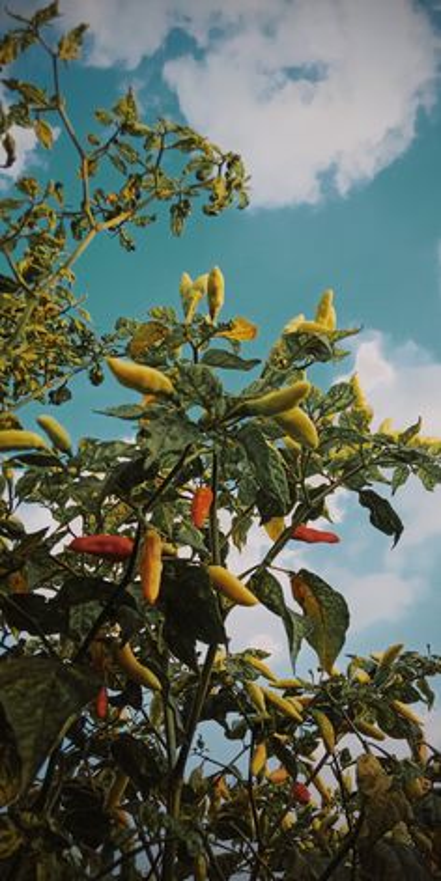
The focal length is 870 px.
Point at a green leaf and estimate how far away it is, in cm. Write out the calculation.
Location: (322, 615)
Edges: (307, 570), (329, 672)
Size in pixels = sqrt((329 - 307)**2 + (672 - 570)**2) = 104 px
True size ~ 6.6 cm
Depth = focal length * true size / size in pixels = 870 * 6.6 / 104 = 55.2 cm
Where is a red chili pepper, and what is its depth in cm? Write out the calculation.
Location: (103, 545)
Edges: (68, 545), (131, 547)
Size in pixels = sqrt((131 - 68)**2 + (547 - 545)**2) = 63 px
True size ~ 3.6 cm
Depth = focal length * true size / size in pixels = 870 * 3.6 / 63 = 49.7 cm
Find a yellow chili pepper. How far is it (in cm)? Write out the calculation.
Location: (152, 566)
Edges: (150, 603), (152, 529)
Size in pixels = sqrt((152 - 150)**2 + (603 - 529)**2) = 74 px
True size ~ 3.9 cm
Depth = focal length * true size / size in pixels = 870 * 3.9 / 74 = 45.9 cm
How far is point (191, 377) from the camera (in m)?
0.45
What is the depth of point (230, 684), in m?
0.70
